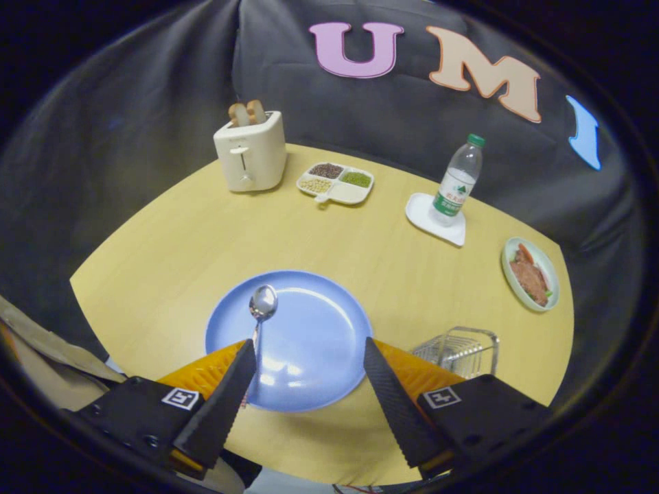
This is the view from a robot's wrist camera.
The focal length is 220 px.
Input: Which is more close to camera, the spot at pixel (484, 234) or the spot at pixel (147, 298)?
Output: spot at pixel (147, 298)
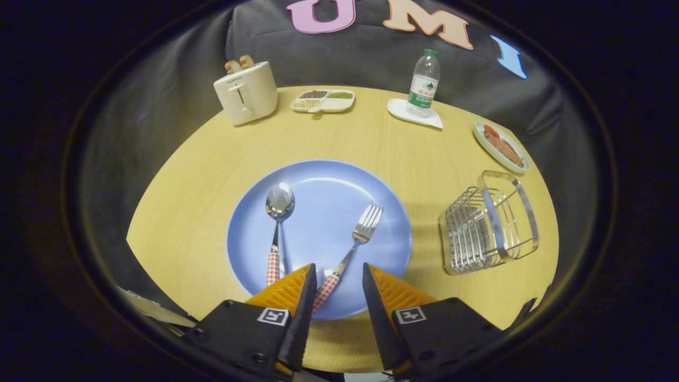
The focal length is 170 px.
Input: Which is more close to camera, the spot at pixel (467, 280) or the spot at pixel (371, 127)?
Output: spot at pixel (467, 280)
